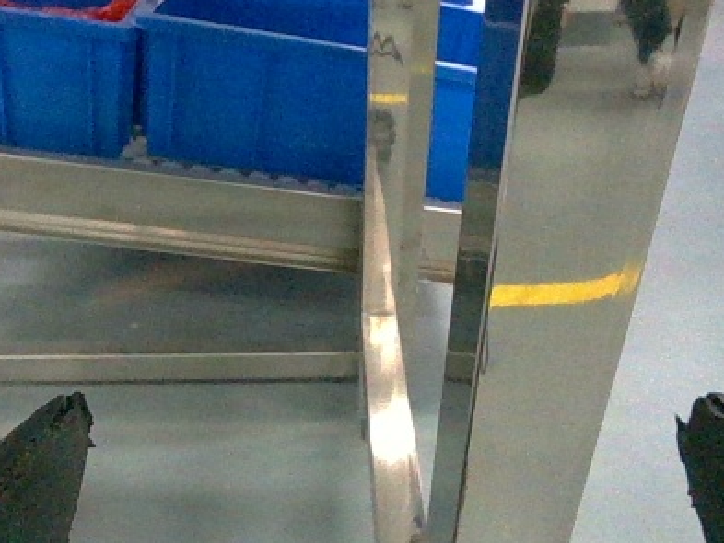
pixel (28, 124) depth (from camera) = 32.6 in.
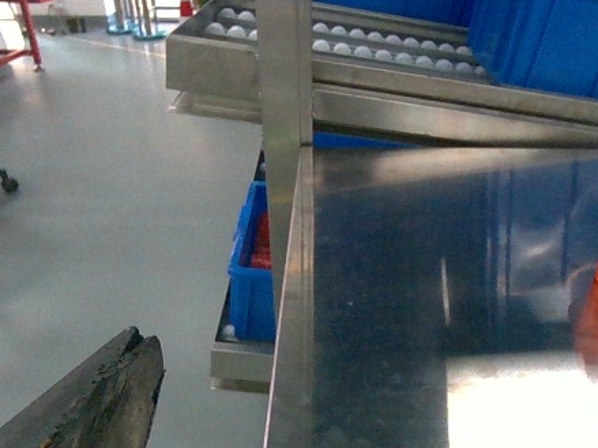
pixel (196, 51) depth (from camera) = 28.1 in.
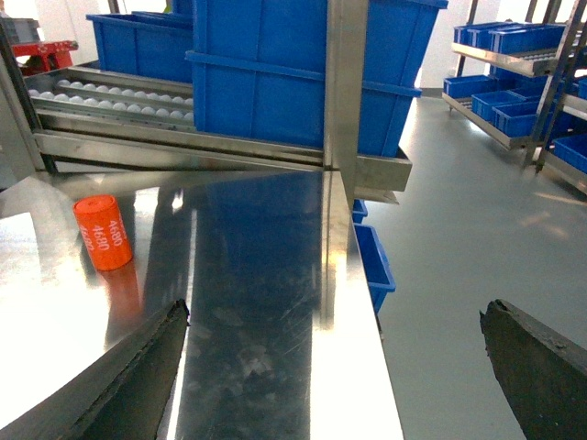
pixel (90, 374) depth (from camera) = 2.9 in.
